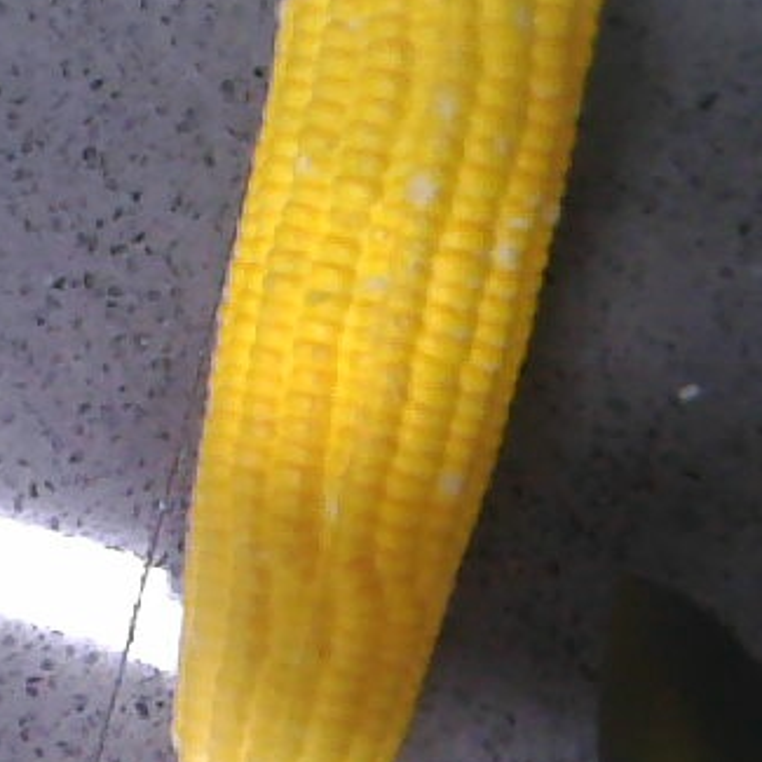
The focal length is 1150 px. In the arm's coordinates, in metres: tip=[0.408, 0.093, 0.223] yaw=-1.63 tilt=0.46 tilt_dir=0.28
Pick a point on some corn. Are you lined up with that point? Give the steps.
Corn: pixel (437, 26)
Going straight down, the gripper lands at: (324, 626)
Error right in the image ≈ 0.021 m
Error up in the image ≈ 0.089 m
Image right, in the arm's axes = (cos(yaw), sin(yaw)) = (cos(-1.63), sin(-1.63)) = (-0.059, -0.998)
Image up, in the arm's axes = (-sin(yaw), cos(yaw)) = (0.998, -0.059)
Move = error right × image right + error up × image up = 0.021 × (-0.059, -0.998) + 0.089 × (0.998, -0.059) = (0.088, -0.026) m
New position = tip + move = (0.408, 0.093) + (0.088, -0.026) = (0.496, 0.067) m
Distance to move = √(0.088² + (-0.026)²) = 0.092 m
Lined up (within 0.02 m)? 0.092 ≥ 0.02, so no
